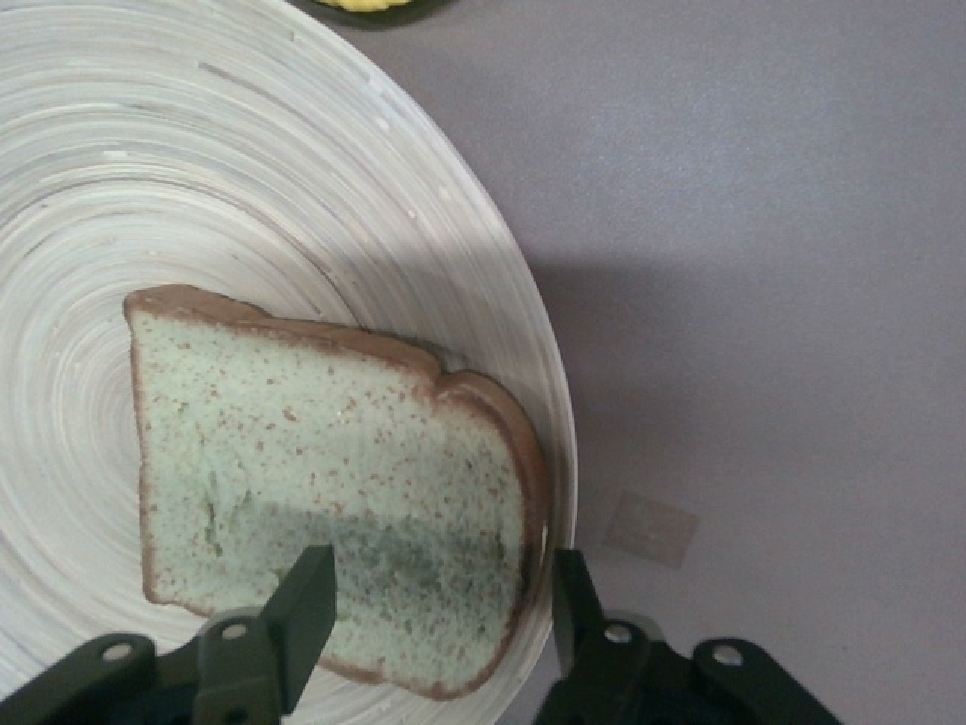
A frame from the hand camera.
### If the robot shifts sideways to the camera's left, does it go away from or toward the plate seen at x=209, y=144?
[1] toward
[2] away from
1

### Which half, top or bottom, does the plate seen at x=209, y=144 occupy after the frame is given a three-quarter turn clockwise?
[1] bottom
[2] top
1

